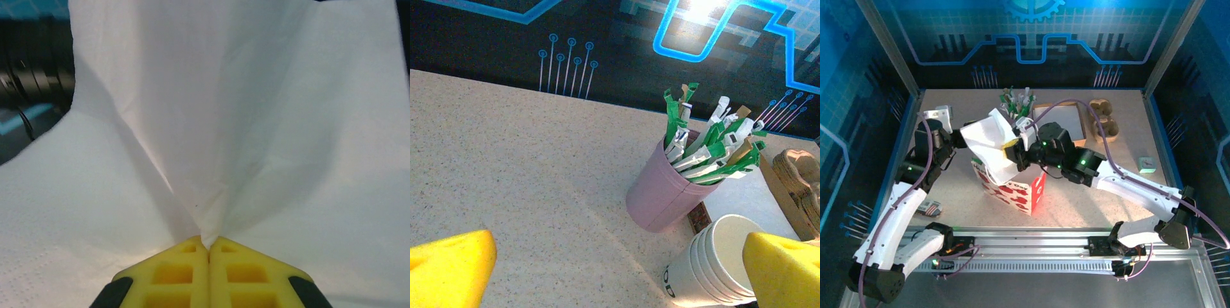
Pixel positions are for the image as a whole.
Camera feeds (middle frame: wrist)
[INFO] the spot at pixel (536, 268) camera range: 347 mm
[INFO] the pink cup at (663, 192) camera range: 350 mm
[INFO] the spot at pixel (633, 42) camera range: 522 mm
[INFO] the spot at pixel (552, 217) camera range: 399 mm
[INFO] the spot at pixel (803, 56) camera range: 577 mm
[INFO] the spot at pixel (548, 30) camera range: 488 mm
